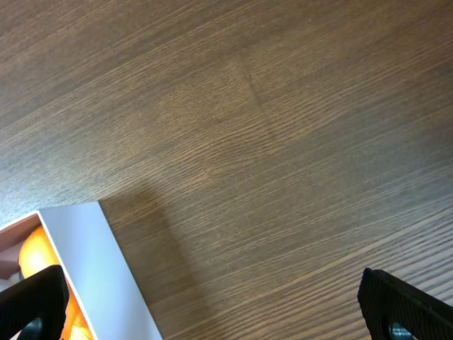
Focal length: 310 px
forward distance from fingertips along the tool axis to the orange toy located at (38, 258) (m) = 0.126
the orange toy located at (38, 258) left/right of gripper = left
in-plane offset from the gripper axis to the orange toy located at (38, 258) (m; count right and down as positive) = (-0.153, 0.102)
